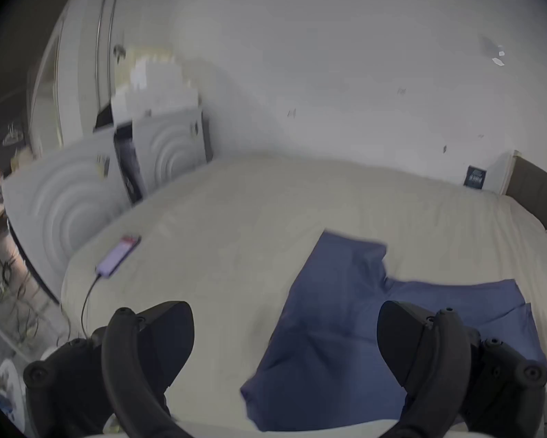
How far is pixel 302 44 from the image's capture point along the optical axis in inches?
32.46

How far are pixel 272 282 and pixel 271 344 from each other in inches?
5.16

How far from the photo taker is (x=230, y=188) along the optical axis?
0.76 m

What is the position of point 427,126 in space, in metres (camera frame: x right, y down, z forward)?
(0.884, -0.538, 0.811)

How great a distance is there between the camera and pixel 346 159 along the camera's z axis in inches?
43.50

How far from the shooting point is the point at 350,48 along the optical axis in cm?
75.2

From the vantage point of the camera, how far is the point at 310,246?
460mm

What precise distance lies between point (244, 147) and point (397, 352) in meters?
1.39

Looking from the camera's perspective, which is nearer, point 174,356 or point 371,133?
point 174,356

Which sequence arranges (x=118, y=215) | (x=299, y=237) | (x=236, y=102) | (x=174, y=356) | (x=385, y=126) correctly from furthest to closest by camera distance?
1. (x=236, y=102)
2. (x=385, y=126)
3. (x=118, y=215)
4. (x=299, y=237)
5. (x=174, y=356)

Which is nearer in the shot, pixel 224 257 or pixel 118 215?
pixel 224 257

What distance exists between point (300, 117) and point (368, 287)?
3.444 ft

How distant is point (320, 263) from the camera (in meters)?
0.40

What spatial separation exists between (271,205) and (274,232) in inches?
5.53

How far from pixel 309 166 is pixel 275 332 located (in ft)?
2.70

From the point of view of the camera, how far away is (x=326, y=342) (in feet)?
0.85

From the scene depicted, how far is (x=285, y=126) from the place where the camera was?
3.723 ft

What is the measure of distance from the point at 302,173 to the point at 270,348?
735 millimetres

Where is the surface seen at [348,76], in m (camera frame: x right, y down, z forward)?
(0.407, -0.798, 0.848)

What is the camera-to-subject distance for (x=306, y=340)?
0.876ft

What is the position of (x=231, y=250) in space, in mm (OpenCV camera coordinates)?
(-100, 77, 461)

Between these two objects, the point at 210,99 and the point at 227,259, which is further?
the point at 210,99

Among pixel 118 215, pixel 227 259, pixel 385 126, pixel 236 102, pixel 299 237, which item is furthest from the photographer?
pixel 236 102
